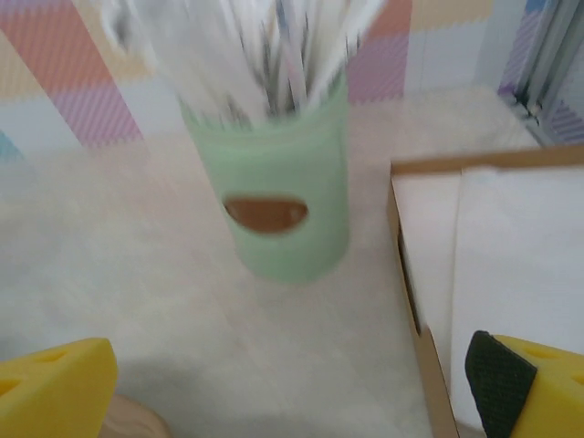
- tool tip to the mint mug at (285, 205): 14.5 cm.
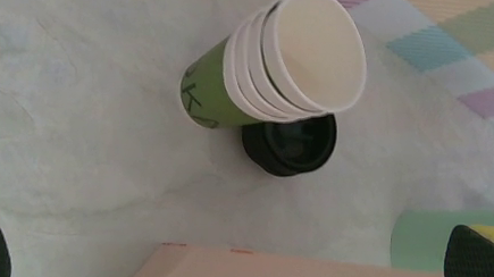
- tool tip to the coffee: 35.0 cm.
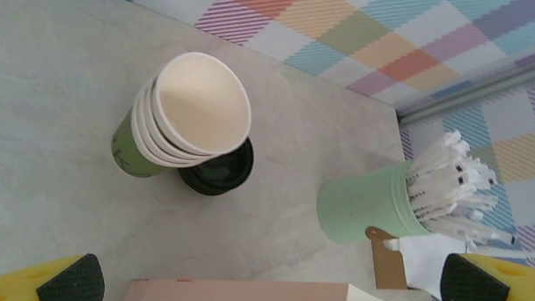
- tool tip to the round black lid: 33.2 cm.
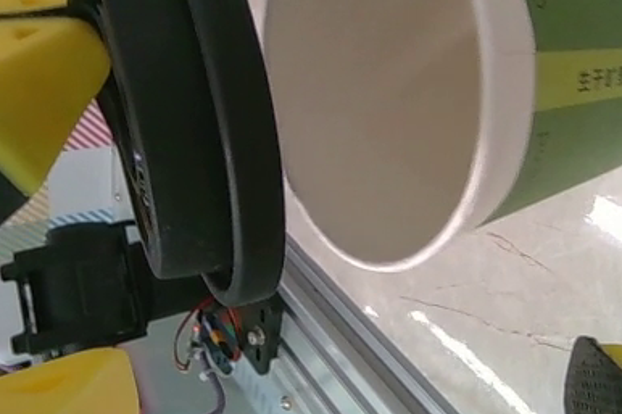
- tool tip to the takeout coffee cup at (593, 58): 8.3 cm.
